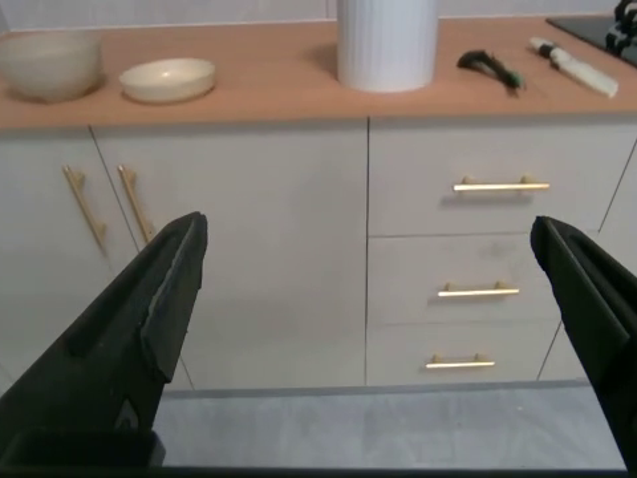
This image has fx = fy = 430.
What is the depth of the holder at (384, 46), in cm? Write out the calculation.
Actual size ≈ 12.9 cm
Edge pixels: (337, 46), (435, 46)
Size in the image = 435 - 337 = 98 px
Distance = focal length * actual size / size in the image = 430 * 12.9 / 98 = 56.6 cm
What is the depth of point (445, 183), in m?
0.630
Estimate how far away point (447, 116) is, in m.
0.563
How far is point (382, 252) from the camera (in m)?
0.711
